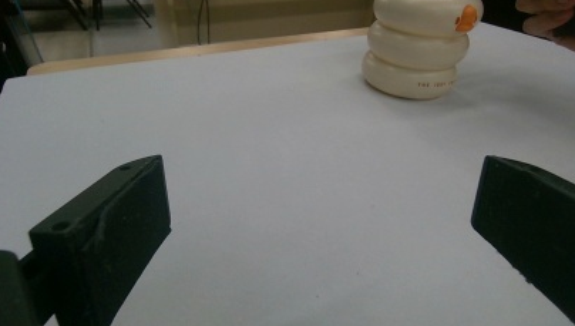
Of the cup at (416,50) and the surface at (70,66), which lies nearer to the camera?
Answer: The cup at (416,50)
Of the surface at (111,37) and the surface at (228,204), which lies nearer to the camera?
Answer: The surface at (228,204)
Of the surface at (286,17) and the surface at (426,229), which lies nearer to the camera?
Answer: The surface at (426,229)
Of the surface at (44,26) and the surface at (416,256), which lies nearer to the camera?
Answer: The surface at (416,256)
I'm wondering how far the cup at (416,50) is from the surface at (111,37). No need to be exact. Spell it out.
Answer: Two thousand nine hundred seven millimetres
